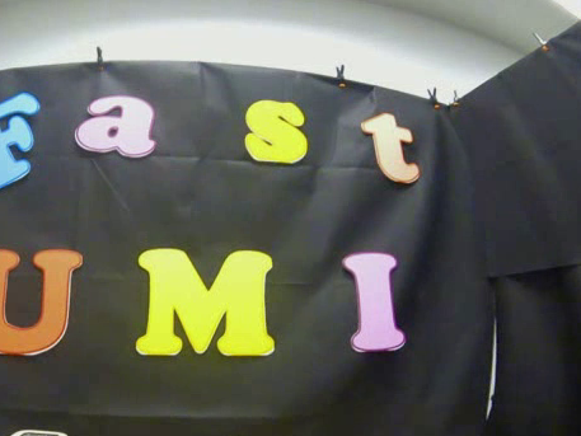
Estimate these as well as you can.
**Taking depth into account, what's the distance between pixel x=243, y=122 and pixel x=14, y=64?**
about 0.984m

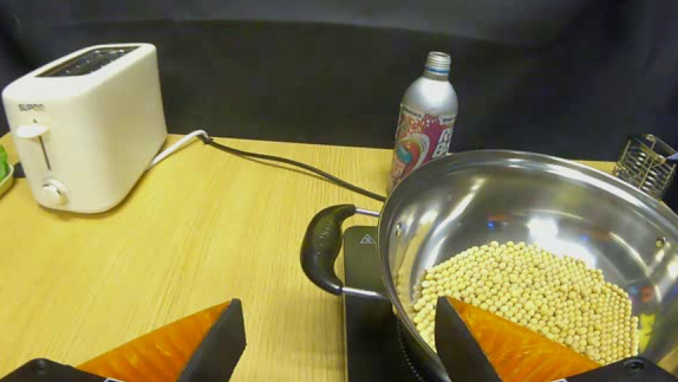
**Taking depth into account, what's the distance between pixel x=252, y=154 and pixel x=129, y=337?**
about 0.301m

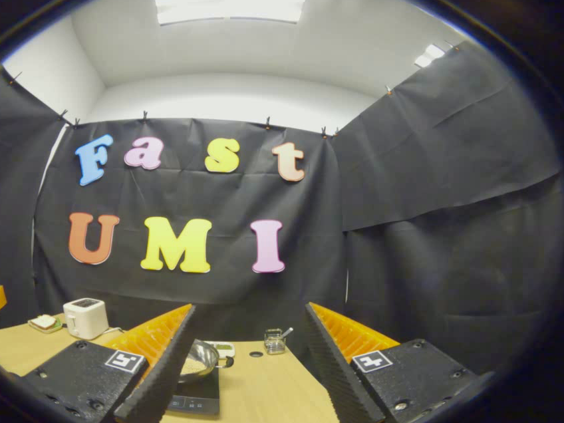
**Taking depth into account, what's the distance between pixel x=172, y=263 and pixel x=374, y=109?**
about 1.427m

